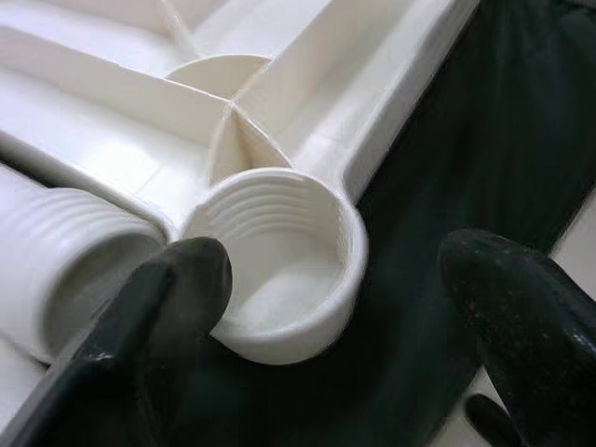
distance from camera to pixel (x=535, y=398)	6.4 centimetres.
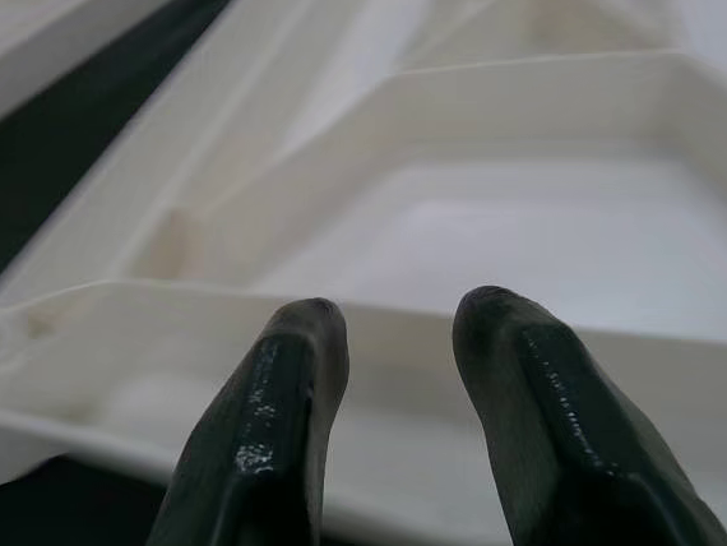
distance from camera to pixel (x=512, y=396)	7.2 centimetres.
